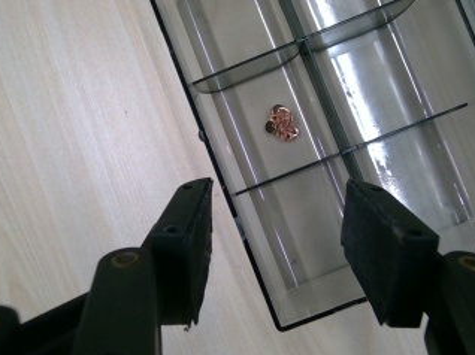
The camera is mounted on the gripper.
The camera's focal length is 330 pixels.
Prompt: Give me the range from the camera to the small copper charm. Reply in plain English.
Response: 183 millimetres.

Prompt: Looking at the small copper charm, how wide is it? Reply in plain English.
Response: Something like 18 millimetres.

